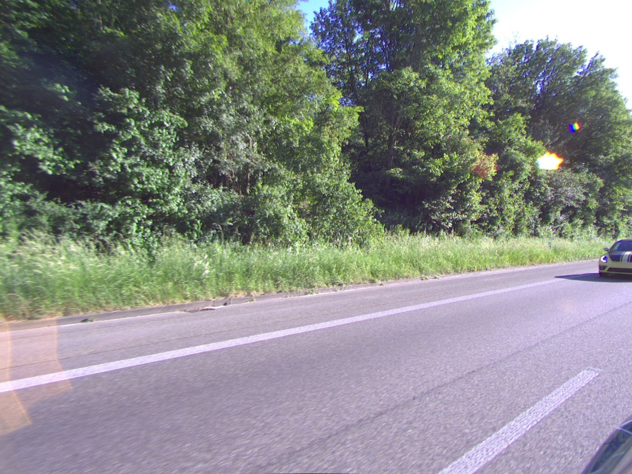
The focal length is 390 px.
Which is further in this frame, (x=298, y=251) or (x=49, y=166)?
(x=298, y=251)

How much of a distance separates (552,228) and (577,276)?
1993 cm

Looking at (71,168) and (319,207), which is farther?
(319,207)

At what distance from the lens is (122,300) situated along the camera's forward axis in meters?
7.55

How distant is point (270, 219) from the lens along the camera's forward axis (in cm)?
1294

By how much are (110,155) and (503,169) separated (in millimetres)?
25455

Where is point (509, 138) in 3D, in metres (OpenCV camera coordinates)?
(14.75, -7.24, 29.84)

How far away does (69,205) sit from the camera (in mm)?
11536

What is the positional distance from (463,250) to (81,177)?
559 inches

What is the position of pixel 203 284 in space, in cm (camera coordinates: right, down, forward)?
(-253, 104, 882)

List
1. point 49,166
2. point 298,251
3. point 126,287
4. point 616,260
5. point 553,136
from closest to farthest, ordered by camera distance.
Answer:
1. point 126,287
2. point 49,166
3. point 298,251
4. point 616,260
5. point 553,136

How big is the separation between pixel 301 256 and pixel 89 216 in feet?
21.1

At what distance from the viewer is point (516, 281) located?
12678 mm

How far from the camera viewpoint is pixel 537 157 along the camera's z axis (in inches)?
1159

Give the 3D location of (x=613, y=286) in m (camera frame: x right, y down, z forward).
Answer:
(8.65, 1.38, 11.46)

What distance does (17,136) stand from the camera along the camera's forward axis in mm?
9067

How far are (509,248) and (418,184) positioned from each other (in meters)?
7.72

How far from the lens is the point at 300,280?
10.6 m

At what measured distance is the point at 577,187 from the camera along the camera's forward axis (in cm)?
3275

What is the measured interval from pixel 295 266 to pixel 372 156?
1826 centimetres

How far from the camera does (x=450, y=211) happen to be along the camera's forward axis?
21.4 metres

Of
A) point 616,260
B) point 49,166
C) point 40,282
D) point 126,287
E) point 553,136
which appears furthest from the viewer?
point 553,136

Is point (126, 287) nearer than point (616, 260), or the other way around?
point (126, 287)
